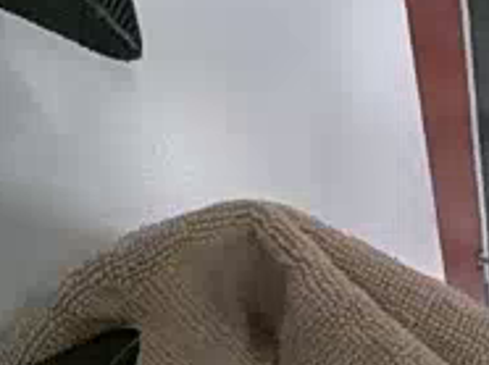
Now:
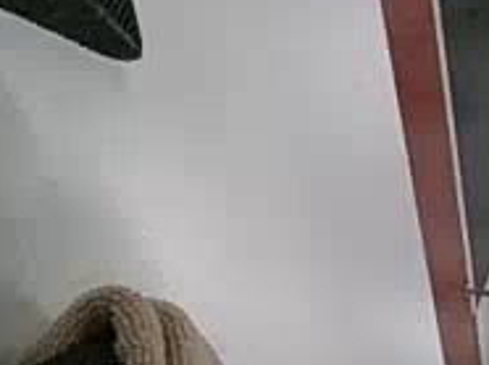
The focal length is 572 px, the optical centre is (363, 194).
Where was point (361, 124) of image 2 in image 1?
[366, 59]
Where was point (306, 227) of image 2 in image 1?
[303, 159]
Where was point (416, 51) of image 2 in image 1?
[438, 14]
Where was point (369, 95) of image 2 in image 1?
[376, 29]
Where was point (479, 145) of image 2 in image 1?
out of view
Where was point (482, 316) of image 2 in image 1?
out of view
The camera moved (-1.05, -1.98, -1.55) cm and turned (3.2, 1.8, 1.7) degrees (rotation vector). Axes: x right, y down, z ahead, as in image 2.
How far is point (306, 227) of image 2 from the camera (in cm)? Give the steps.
Match in image 1: (303, 159)
Lens distortion: small
With the camera's turn undone = (303, 159) rotated by (-3.2, -1.8, -1.7) degrees = (284, 193)
Parallax in y = 193 - 227 = -34 px
Pixels from centre = 193 - 194 = -1 px
Depth = (focal length * move down - pixels from centre * move ahead) / parallax = (572 * (-1.98) - (-1) * (-1.55)) / (-34) = (-1132.56 - 1.55) / (-34) = -1134.11 / (-34) = 33.4 cm
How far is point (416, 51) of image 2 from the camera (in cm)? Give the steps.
Match in image 1: (438, 14)
Lens distortion: small
With the camera's turn undone = (438, 14) rotated by (-3.2, -1.8, -1.7) degrees = (414, 47)
Parallax in y = 47 - 51 = -4 px, too small to triangulate
Depth by eye ~ 295.0 cm
